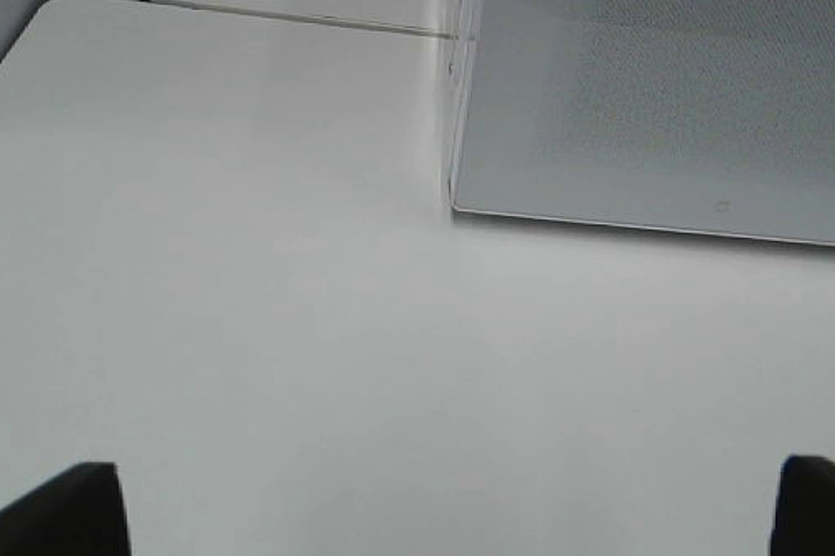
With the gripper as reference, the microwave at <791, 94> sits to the right.
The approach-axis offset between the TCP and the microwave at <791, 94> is 34.3 centimetres.
